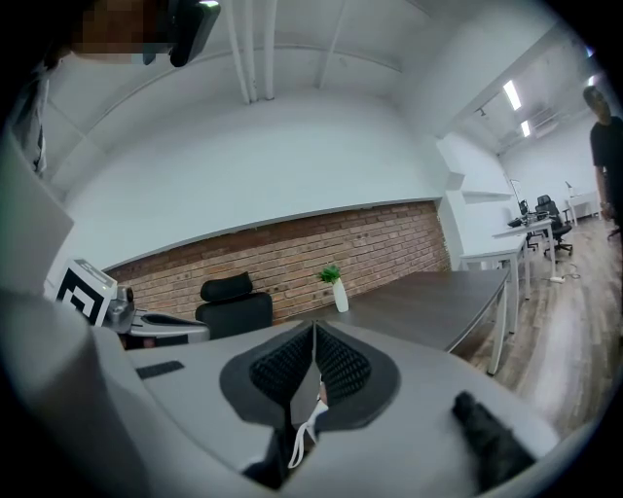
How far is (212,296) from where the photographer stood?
31.48 inches

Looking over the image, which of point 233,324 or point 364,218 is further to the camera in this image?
point 364,218

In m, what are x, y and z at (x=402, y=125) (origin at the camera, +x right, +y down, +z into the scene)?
(1.146, -1.594, 1.391)

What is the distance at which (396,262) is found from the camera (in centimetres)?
119.9

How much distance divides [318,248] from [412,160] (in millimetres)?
1428

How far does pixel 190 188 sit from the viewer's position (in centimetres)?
86.0

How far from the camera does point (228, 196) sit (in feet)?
2.960

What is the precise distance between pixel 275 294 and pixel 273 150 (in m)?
1.107

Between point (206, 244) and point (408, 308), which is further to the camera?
point (206, 244)

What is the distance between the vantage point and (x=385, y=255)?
3.906 feet

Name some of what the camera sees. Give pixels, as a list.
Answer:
- white strap (305,430)

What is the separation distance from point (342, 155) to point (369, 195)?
0.422 meters

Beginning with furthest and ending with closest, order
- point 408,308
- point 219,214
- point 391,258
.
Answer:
point 391,258, point 219,214, point 408,308

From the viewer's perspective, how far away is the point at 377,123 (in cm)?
129.7

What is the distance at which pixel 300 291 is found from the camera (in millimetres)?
1031

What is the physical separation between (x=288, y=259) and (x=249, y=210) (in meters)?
0.434

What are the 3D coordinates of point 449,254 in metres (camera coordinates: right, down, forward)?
(1.565, 0.063, 1.342)

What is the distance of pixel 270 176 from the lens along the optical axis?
975 mm
